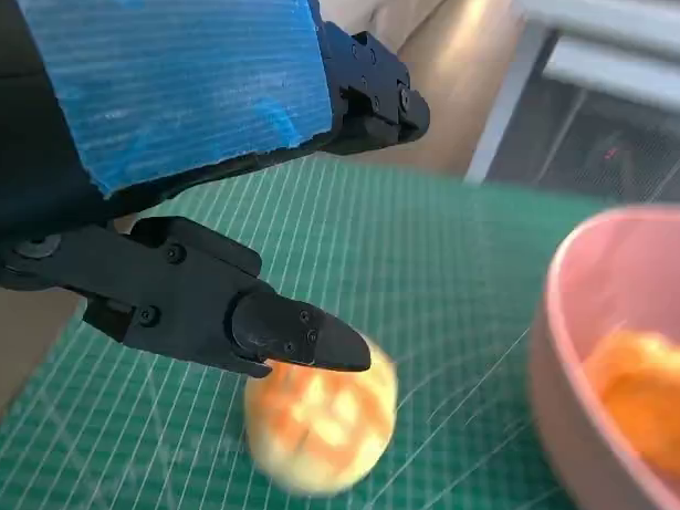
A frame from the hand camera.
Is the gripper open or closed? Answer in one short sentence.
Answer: The gripper is open.
I'd like the distance from the camera to the surface at (66, 311).
Answer: About 0.256 m.
How far away does the bowl at (566, 355) sit from the point where this was shot?
Answer: About 0.158 m.
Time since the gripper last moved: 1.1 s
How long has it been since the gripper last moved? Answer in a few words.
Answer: 1.1 seconds
What distance separates the spot at (318, 429) from the camera?
Answer: About 0.183 m.
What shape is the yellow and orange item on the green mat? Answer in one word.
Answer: Round
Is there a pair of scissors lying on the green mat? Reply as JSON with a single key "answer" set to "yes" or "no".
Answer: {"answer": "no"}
